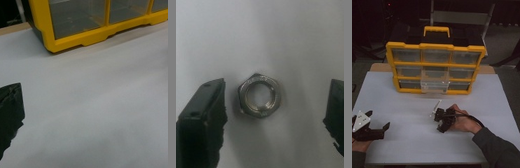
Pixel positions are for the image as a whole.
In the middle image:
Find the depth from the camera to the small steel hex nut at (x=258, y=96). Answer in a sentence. In camera coordinates, the small steel hex nut at (x=258, y=96) has a depth of 12.2 cm.
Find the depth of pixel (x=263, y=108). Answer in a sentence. In camera coordinates, pixel (x=263, y=108) has a depth of 11.4 cm.
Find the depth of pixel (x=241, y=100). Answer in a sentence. In camera coordinates, pixel (x=241, y=100) has a depth of 11.1 cm.
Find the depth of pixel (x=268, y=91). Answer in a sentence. In camera coordinates, pixel (x=268, y=91) has a depth of 12.2 cm.
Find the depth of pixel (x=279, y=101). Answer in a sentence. In camera coordinates, pixel (x=279, y=101) has a depth of 11.0 cm.
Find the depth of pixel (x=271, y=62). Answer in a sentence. In camera coordinates, pixel (x=271, y=62) has a depth of 12.2 cm.
